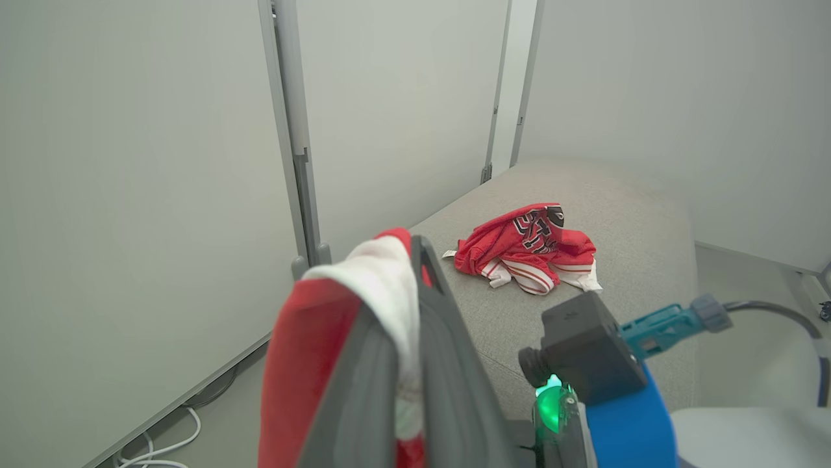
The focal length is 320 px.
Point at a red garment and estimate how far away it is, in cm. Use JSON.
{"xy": [523, 238], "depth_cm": 48.8}
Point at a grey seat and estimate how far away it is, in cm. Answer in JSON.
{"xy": [621, 207], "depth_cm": 79.2}
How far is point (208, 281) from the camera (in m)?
0.612
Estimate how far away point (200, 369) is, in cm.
64.6
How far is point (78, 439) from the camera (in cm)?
48.5
